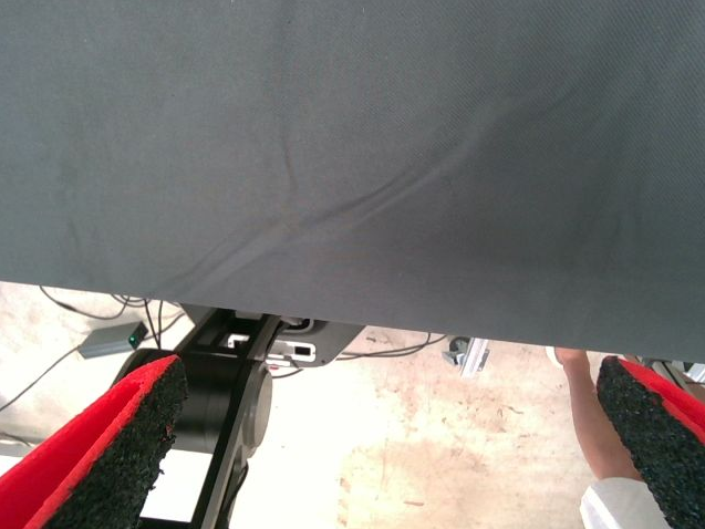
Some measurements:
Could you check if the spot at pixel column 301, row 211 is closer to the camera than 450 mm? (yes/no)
yes
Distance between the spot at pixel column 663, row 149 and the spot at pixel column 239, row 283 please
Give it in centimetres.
~21.3 cm
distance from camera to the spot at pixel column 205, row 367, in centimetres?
~54.2 cm
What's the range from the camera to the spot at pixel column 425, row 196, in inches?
~8.0 in
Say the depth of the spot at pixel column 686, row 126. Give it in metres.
~0.178 m
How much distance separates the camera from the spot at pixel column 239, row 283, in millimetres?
~235 mm
